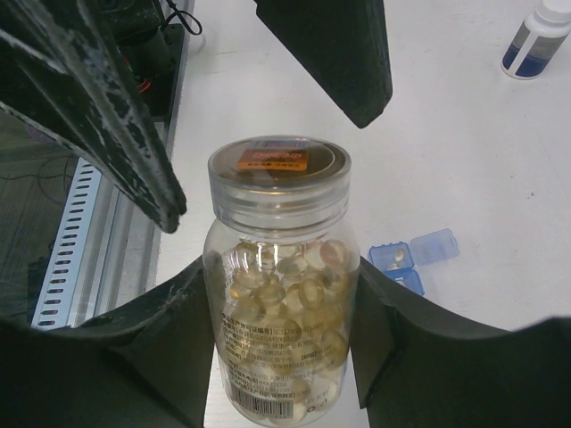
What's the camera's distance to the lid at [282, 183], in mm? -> 86 mm.
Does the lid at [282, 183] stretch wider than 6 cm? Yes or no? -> No.
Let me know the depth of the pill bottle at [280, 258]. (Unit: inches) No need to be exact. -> 4 in.
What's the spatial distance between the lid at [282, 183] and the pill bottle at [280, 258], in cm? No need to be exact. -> 2 cm.
